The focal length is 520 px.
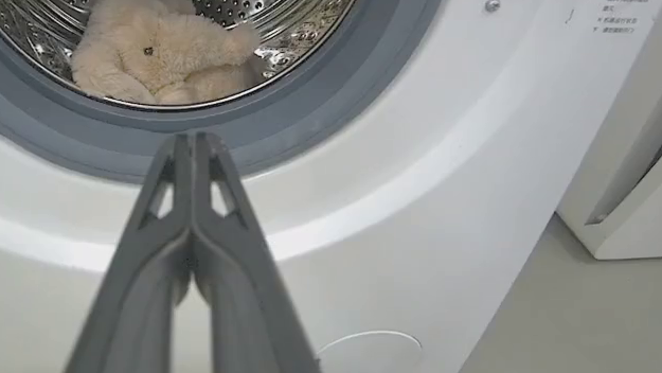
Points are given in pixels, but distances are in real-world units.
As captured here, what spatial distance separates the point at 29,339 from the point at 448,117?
1.317 feet

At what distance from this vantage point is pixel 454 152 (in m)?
0.406

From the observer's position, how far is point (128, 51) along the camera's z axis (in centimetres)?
42.7

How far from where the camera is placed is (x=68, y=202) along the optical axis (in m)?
0.372

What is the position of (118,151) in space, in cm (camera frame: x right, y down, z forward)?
(-15.3, -2.3, 35.5)

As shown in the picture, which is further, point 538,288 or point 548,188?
point 538,288

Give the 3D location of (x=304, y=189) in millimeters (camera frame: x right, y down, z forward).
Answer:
(-22, 3, 417)

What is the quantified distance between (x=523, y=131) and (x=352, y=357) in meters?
0.286

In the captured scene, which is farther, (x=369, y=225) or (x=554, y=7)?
(x=369, y=225)

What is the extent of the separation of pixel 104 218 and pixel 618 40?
0.377 metres

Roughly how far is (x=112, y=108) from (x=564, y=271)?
0.691 m

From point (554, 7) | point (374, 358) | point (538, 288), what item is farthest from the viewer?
point (538, 288)

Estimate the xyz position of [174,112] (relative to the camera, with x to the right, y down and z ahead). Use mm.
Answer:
(-135, -62, 434)

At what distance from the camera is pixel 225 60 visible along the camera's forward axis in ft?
1.576

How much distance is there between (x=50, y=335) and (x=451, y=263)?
1.167 ft

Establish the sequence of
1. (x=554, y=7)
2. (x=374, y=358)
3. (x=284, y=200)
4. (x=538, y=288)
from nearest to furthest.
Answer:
(x=554, y=7) < (x=284, y=200) < (x=374, y=358) < (x=538, y=288)

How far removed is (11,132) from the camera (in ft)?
1.039

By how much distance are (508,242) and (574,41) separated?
0.185 m

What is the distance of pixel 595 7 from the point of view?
1.124 feet

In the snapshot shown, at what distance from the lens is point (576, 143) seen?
0.418 meters

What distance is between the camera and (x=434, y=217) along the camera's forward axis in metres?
0.438

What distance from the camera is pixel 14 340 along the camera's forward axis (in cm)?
43.5
